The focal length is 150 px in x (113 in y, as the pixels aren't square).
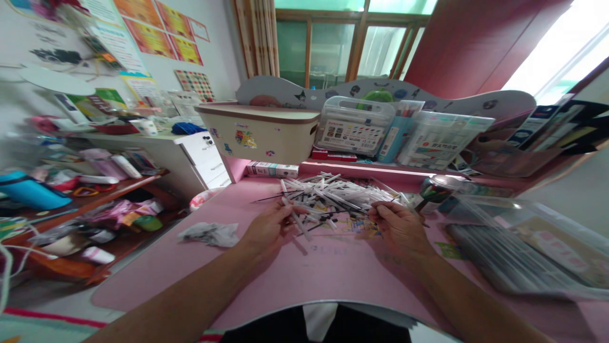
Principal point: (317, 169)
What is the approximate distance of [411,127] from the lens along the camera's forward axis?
1.129 ft

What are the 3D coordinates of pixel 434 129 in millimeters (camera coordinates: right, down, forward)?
(240, -109, 303)

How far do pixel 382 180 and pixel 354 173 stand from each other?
4.61 inches

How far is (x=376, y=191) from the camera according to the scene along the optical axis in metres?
0.438

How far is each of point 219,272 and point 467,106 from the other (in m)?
0.642

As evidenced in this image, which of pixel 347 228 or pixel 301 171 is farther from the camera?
pixel 301 171

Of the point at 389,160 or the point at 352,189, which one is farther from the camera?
the point at 352,189

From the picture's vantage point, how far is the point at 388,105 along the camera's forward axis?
332 mm

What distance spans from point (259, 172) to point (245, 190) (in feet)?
0.357

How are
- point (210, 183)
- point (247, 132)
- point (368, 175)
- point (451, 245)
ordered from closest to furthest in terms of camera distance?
point (247, 132) → point (451, 245) → point (368, 175) → point (210, 183)

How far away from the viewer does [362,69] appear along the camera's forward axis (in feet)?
9.282

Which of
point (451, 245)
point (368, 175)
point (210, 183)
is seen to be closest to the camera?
point (451, 245)

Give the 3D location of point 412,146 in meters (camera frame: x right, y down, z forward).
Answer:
(0.218, -0.068, 0.339)

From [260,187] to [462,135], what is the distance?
20.99 inches

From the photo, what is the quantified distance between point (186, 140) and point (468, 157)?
1126 millimetres

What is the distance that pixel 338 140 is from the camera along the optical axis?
370mm

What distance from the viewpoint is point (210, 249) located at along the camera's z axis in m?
0.277

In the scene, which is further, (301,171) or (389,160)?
(301,171)

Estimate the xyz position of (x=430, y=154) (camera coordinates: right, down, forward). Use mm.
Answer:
(255, -44, 333)

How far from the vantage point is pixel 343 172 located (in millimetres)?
538

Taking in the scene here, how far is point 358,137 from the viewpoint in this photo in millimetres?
360

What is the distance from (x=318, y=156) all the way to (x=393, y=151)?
19.1 cm

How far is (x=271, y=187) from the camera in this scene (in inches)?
18.59
